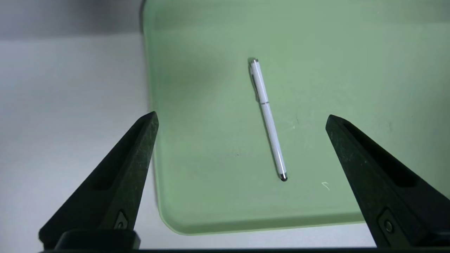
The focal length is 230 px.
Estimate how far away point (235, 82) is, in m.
0.246
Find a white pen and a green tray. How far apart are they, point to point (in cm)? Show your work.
White pen: at (255, 69), depth ≈ 23.8 cm
Green tray: at (346, 53), depth ≈ 24.8 cm
Offset in the image plane ≈ 10.4 cm
Depth offset = 24.8 − 23.8 = 1.0 cm
Distance = √(offset in the image plane² + depth offset²) = √(10.4² + 1.0²) = 10.4 cm
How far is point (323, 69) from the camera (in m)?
0.249
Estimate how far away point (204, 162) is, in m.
0.255
